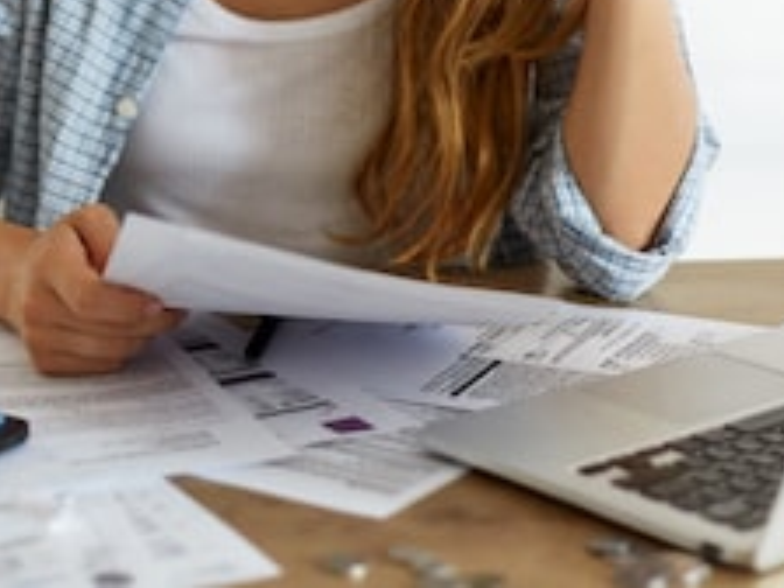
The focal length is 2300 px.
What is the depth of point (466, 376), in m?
1.300
